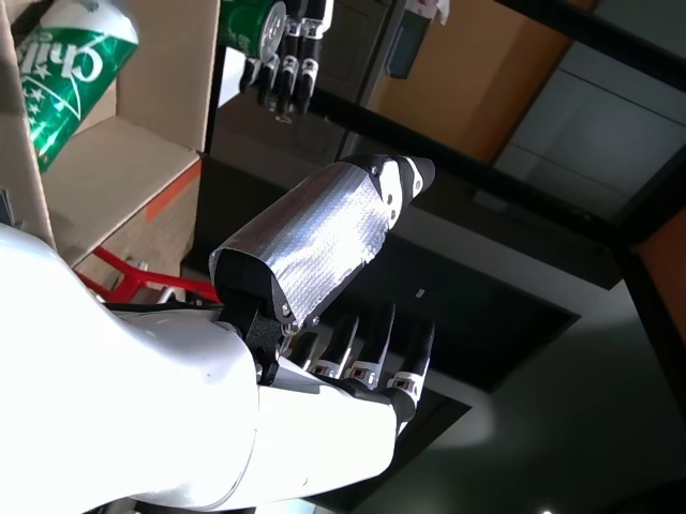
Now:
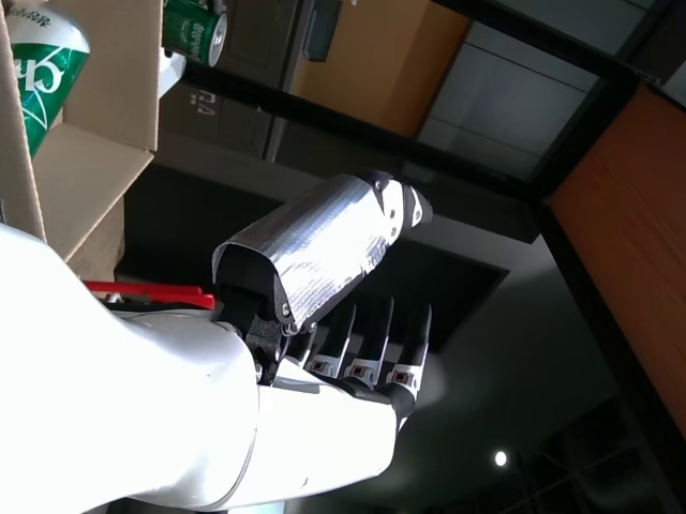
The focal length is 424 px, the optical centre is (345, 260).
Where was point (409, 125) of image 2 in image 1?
[487, 151]
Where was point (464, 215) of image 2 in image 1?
[536, 250]
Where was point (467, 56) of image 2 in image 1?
[559, 82]
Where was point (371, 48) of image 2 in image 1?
[455, 69]
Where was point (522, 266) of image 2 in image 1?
[596, 312]
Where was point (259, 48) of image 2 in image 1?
[342, 62]
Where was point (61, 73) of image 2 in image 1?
[103, 62]
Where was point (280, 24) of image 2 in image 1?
[365, 39]
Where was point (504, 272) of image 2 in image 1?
[574, 316]
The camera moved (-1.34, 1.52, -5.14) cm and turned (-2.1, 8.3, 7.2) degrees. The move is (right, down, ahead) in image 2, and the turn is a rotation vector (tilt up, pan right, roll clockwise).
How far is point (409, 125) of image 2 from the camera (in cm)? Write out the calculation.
In image 1: (487, 151)
Lens distortion: small
Corrected for the turn = (487, 151) rotated by (2.1, -8.3, -7.2) degrees = (408, 126)
Shift in x = 408 − 409 = -1 px, too small to triangulate
Depth ≈ 239.1 cm
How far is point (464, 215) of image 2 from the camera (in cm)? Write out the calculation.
In image 1: (536, 250)
Lens distortion: small
Corrected for the turn = (536, 250) rotated by (2.1, -8.3, -7.2) degrees = (463, 216)
Shift in x = 463 − 464 = -1 px, too small to triangulate
Depth ≈ 251.0 cm
